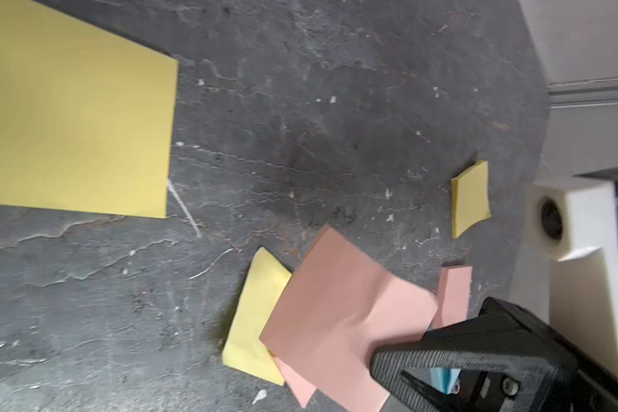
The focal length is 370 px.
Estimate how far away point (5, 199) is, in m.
0.147
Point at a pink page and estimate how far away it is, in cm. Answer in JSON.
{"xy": [346, 309], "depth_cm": 17.4}
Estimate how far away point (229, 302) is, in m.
0.235
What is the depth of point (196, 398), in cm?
22.9
